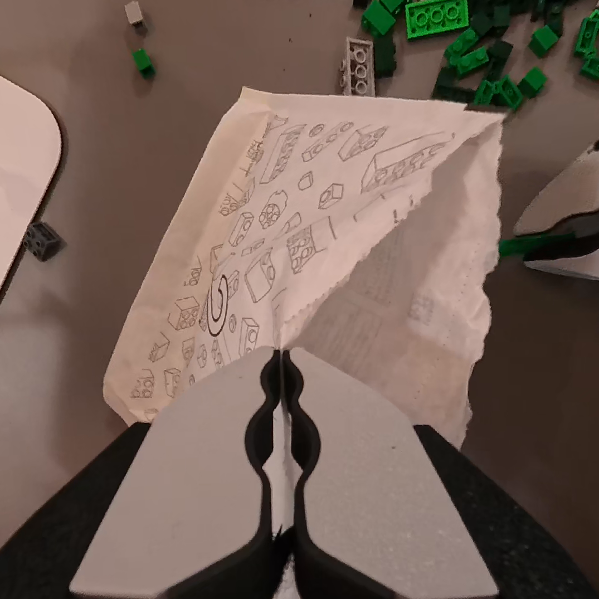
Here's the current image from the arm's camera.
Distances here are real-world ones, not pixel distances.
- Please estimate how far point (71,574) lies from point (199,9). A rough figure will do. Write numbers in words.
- twelve inches
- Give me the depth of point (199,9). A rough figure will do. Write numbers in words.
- eleven inches
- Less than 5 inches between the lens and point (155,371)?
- no
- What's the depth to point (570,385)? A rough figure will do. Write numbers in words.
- ten inches
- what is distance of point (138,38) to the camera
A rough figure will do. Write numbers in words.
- eleven inches
